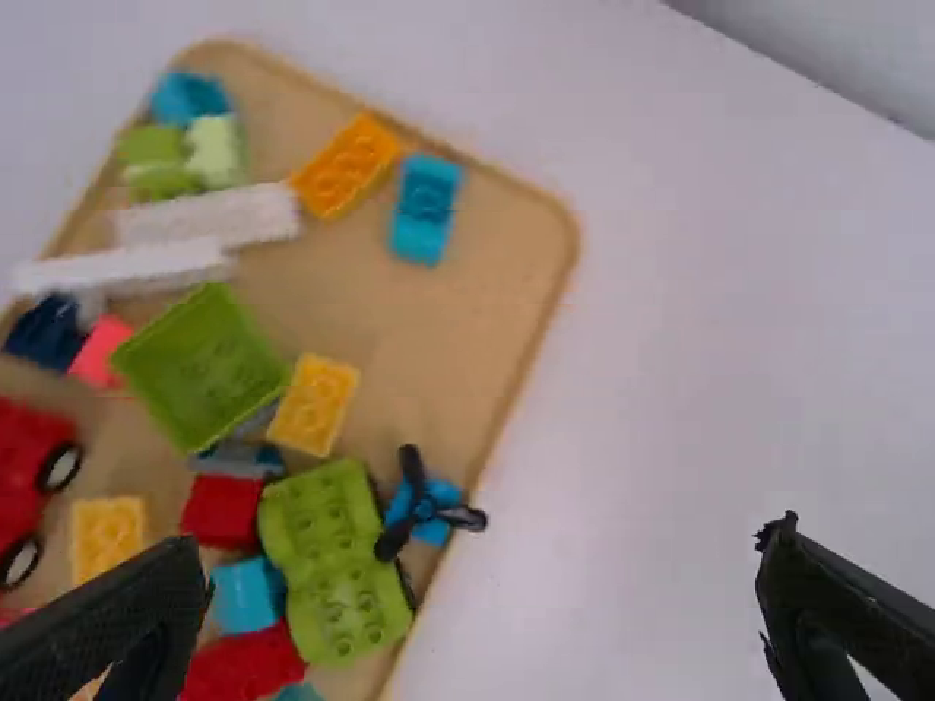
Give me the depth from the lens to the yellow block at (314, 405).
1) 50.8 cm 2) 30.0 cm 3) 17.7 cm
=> 2
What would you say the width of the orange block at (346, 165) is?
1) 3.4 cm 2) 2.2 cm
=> 1
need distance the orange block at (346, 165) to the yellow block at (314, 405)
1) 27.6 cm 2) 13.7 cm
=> 2
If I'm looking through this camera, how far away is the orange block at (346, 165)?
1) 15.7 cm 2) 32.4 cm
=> 2
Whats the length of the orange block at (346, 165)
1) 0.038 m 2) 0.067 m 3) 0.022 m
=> 2
